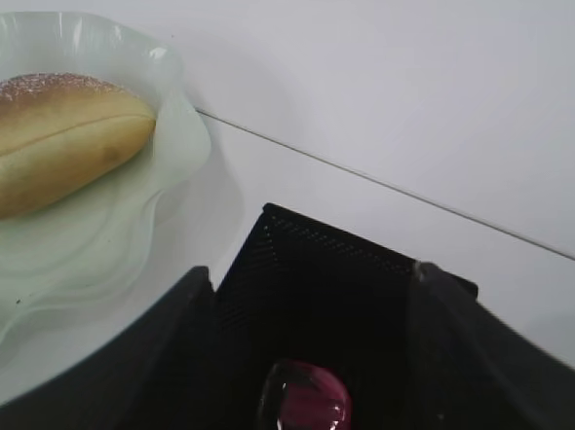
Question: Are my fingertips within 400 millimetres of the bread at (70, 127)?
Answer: Yes

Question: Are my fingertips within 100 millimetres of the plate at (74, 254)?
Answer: No

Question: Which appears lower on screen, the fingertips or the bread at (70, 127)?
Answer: The fingertips

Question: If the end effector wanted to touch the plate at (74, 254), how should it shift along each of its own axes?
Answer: Left by 129 millimetres; down by 78 millimetres; forward by 133 millimetres

